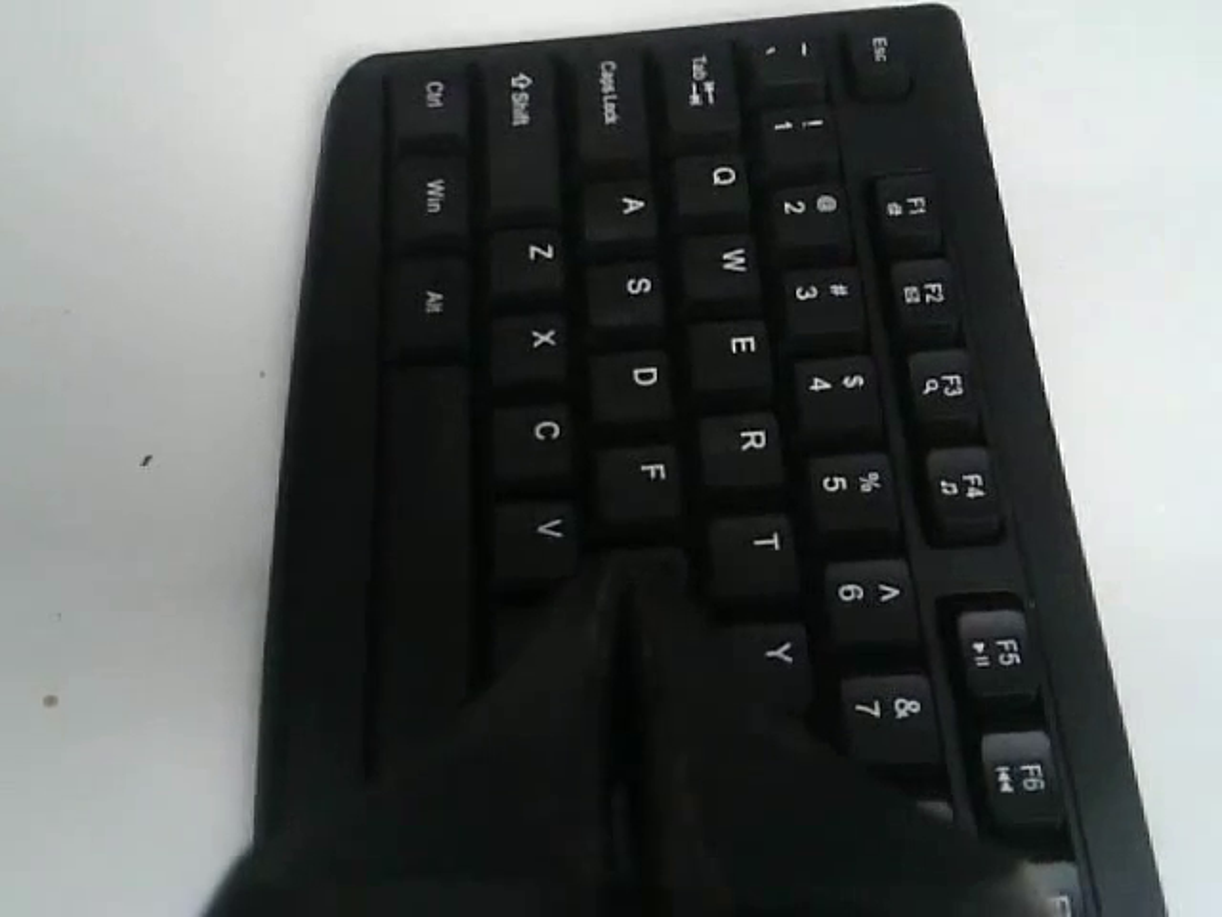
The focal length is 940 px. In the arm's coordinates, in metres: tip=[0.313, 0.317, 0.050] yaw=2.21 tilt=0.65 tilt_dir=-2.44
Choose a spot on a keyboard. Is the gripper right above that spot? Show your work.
Keyboard: at (655, 291)
Where the gripper would land: (624, 690)
Offset right in the picture ≈ 0.005 m
Offset up in the picture ≈ 0.074 m
Picture right, in the arm's axes = (cos(yaw), sin(yaw)) = (cos(2.21), sin(2.21)) = (-0.597, 0.803)
Picture up, in the arm's axes = (-sin(yaw), cos(yaw)) = (-0.803, -0.597)
Move = offset right × picture right + offset up × picture up = 0.005 × (-0.597, 0.803) + 0.074 × (-0.803, -0.597) = (-0.062, -0.040) m
Target = tip + move = (0.313, 0.317) + (-0.062, -0.040) = (0.251, 0.277) m
Length of the move = √((-0.062)² + (-0.040)²) = 0.074 m
Lined up (within 0.02 m)? 0.074 ≥ 0.02, so no
